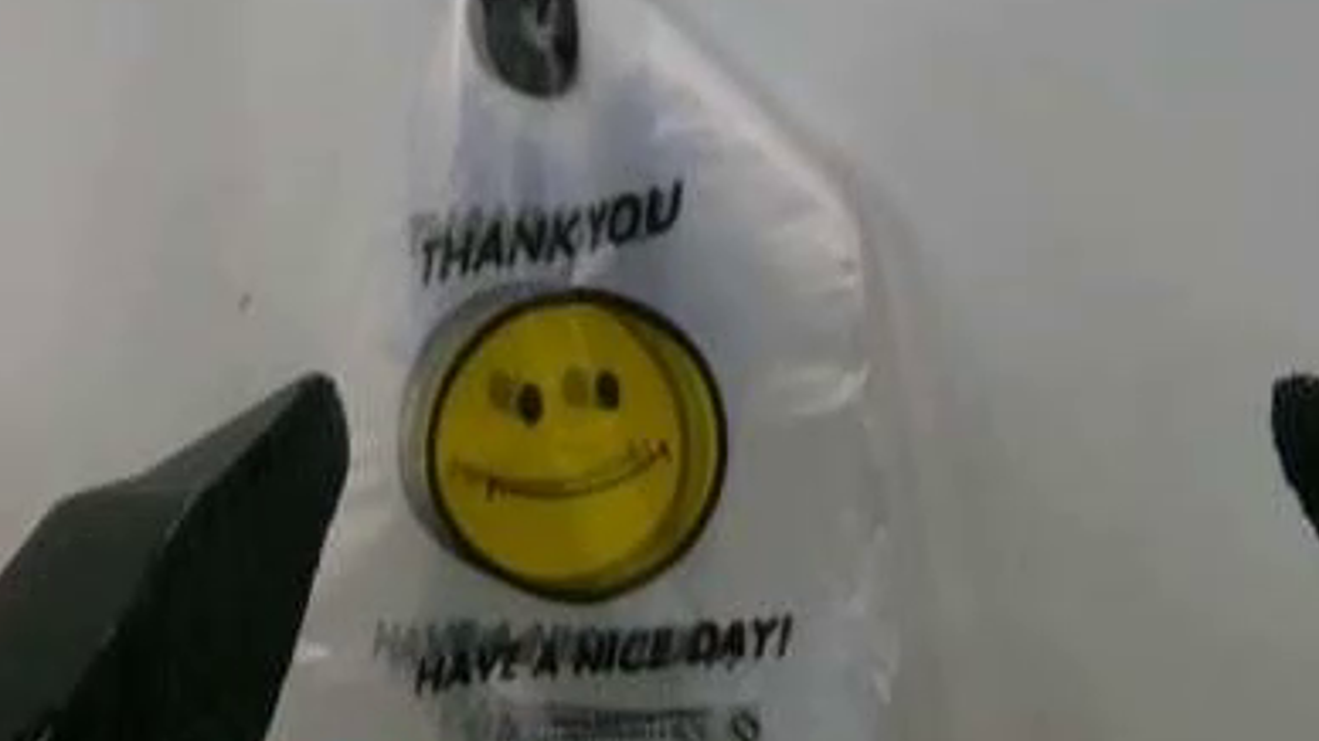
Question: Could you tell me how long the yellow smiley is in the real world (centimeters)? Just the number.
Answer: 16.5

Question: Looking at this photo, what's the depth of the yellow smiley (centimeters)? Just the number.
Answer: 55.4

